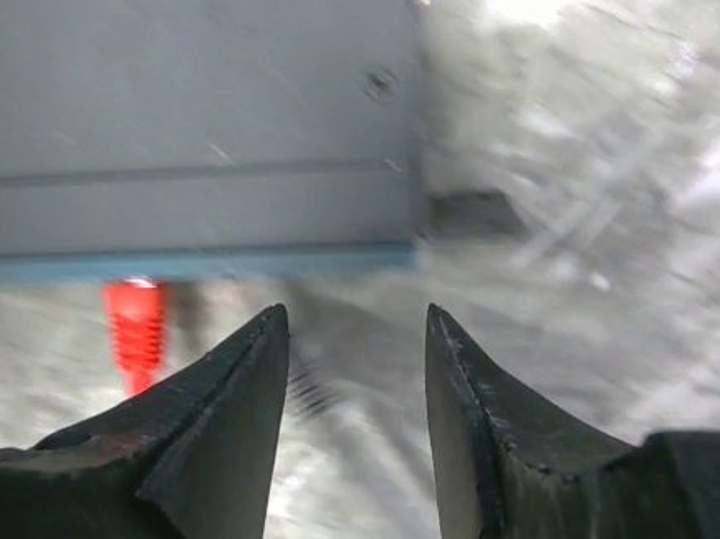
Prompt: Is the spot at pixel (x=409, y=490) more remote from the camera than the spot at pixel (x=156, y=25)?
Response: yes

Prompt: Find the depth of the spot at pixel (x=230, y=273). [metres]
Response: 0.129 m

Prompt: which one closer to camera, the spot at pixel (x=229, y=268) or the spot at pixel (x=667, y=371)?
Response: the spot at pixel (x=229, y=268)

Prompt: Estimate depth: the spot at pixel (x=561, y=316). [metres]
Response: 0.168 m

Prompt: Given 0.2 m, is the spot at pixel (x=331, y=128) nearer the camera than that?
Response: yes

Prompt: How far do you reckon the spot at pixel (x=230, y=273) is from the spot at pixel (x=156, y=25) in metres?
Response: 0.048 m

